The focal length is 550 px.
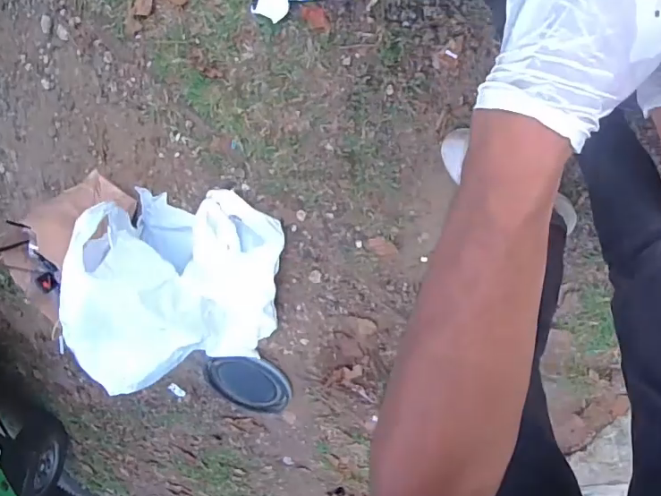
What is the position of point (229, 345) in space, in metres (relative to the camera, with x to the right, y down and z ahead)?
(-0.276, 0.256, 1.423)

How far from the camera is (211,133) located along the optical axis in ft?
3.74

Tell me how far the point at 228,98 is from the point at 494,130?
2.997 ft

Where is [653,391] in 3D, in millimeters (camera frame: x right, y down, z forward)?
(310, 155, 470)

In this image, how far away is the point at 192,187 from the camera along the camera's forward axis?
126.9 centimetres

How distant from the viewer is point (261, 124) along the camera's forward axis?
3.605 feet

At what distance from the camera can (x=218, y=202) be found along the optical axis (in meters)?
1.17

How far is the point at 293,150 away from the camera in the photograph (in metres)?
1.12

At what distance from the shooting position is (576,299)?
116.2cm

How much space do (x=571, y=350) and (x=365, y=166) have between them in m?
0.69

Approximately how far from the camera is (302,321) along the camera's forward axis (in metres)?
1.46

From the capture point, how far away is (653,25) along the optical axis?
0.20 m

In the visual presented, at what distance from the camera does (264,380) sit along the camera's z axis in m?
1.63

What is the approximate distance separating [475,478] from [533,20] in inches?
10.07

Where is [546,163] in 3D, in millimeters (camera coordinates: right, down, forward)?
(98, -38, 235)

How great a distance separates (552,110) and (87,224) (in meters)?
0.93
